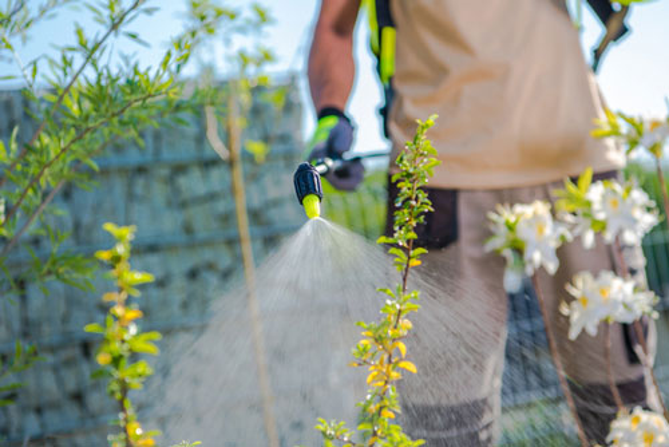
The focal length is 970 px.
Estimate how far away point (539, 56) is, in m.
1.62
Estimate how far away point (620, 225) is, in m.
1.44
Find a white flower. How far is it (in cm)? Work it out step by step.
Location: (604, 301)
Opposite edges: (561, 307), (656, 297)
Apparent span = sqrt((656 - 561)^2 + (307 - 297)^2) = 96 px
True span ≈ 14.4 cm
Distance from the camera = focal length * true span / apparent span = 970 * 14.4 / 96 = 145.5 cm
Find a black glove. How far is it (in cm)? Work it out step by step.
Location: (336, 147)
Opposite edges: (324, 109), (349, 190)
Apparent span = sqrt((349 - 324)^2 + (190 - 109)^2) = 85 px
True span ≈ 15.4 cm
Distance from the camera = focal length * true span / apparent span = 970 * 15.4 / 85 = 175.7 cm
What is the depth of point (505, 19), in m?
1.62
